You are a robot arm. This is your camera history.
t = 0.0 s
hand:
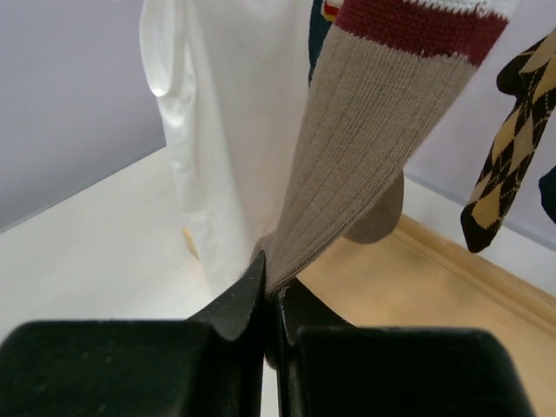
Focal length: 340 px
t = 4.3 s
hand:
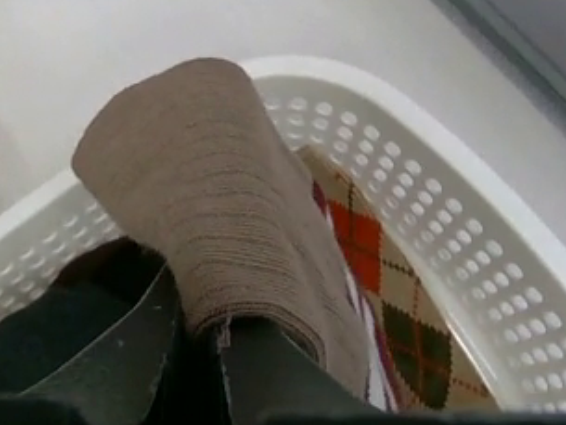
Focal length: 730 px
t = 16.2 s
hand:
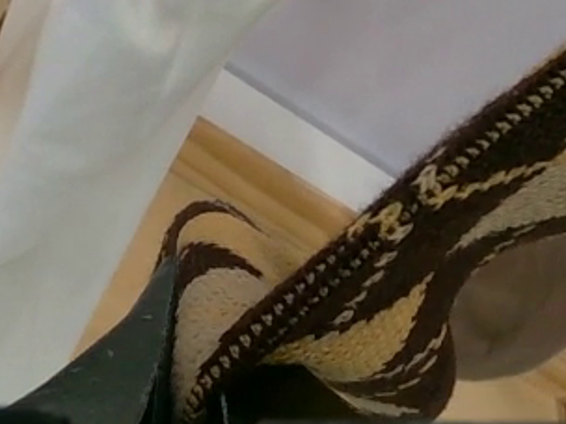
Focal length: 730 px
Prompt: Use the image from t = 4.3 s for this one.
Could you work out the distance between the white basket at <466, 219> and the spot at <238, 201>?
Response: Roughly 0.210 m in a straight line.

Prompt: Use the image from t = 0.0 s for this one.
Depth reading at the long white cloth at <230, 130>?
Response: 0.304 m.

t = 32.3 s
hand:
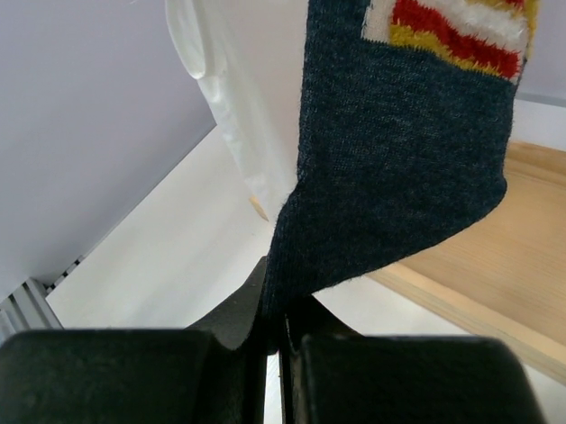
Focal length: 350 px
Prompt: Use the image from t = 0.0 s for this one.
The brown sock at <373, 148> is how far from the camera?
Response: Roughly 0.091 m.

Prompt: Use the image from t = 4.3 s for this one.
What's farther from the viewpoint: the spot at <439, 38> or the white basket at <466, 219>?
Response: The spot at <439, 38> is the farther one.

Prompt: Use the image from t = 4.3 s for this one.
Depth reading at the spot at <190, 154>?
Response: The camera is 0.129 m from the spot at <190, 154>.

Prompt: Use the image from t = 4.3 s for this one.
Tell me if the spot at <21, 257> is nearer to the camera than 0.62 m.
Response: yes

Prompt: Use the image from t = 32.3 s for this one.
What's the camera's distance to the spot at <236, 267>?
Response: The camera is 0.526 m from the spot at <236, 267>.

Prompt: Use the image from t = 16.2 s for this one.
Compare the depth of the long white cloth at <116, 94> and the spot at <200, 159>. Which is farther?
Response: Farther: the spot at <200, 159>

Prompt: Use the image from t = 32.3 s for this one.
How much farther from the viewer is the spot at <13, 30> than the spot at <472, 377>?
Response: The gap is 0.487 m.

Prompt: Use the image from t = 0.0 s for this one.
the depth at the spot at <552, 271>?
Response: It's roughly 0.474 m from the lens.

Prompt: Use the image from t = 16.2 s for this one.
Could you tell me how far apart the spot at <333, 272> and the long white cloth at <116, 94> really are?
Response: Straight line: 0.103 m.

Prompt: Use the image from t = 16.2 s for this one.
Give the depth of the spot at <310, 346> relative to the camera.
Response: About 0.094 m.

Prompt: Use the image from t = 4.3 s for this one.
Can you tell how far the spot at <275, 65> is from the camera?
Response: Estimated at 0.311 m.

